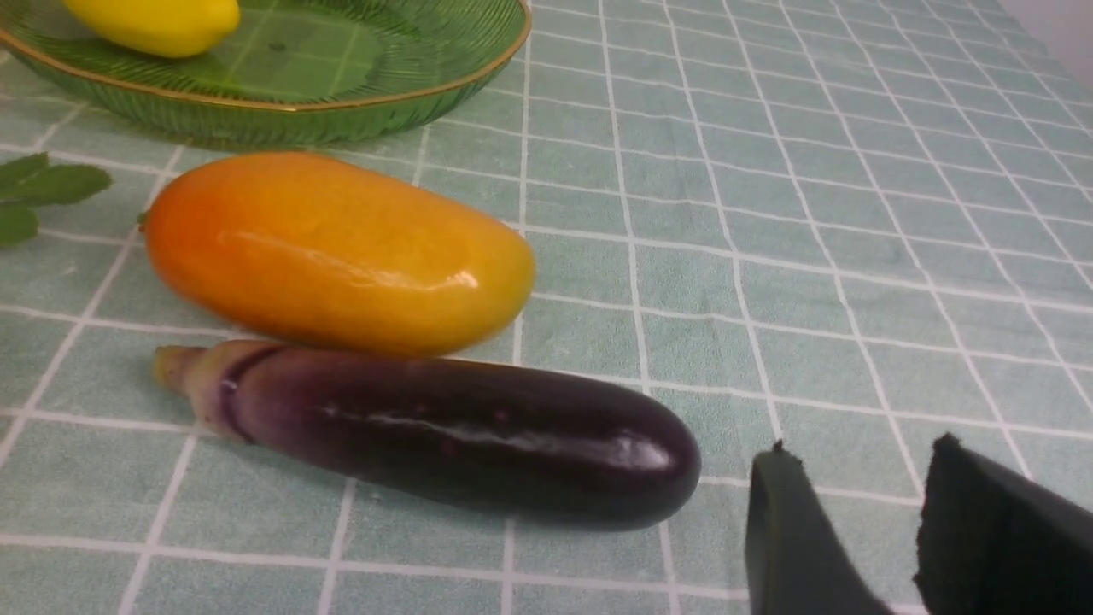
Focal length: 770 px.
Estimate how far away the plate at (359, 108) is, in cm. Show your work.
Actual size ≈ 18.6 cm
Edge pixels: (38, 74), (498, 74)
Size in pixels = 498 - 38 = 460 px
Distance = focal length × actual size / size in pixels = 770 × 18.6 / 460 = 31.1 cm
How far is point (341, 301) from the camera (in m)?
0.227
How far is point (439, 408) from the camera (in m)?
0.202
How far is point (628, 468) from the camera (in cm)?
20.4
